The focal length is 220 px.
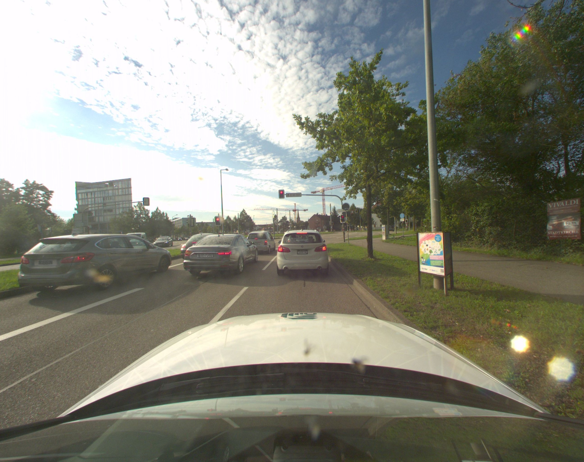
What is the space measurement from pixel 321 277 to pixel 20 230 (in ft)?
136

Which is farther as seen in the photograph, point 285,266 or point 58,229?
point 58,229

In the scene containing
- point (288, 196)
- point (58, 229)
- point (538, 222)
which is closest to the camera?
point (538, 222)

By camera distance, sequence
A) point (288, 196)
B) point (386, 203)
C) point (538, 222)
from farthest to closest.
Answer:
point (386, 203), point (288, 196), point (538, 222)

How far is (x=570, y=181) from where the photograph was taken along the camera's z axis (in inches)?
281

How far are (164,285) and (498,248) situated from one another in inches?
487

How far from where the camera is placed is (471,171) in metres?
10.5

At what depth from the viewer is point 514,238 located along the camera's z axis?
817 centimetres

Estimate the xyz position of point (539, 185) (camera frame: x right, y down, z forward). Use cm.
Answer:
(877, -155, 787)

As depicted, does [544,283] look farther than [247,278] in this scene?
No

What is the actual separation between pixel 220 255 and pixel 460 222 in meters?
11.5

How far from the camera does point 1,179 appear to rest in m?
49.4

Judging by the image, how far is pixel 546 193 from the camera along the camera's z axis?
761 cm

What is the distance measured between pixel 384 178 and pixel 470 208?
4113mm

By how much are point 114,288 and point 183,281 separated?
176 centimetres

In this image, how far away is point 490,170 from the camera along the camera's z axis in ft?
29.9

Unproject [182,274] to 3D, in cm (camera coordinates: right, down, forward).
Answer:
(-372, 144, 715)

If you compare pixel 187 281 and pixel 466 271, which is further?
pixel 187 281

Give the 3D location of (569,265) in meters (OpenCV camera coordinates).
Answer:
(7.39, 0.95, 5.91)

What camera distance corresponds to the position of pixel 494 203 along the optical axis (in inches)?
350

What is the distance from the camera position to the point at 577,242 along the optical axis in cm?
638

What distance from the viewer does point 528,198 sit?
8.02 meters

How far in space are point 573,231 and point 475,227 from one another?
3.65 m
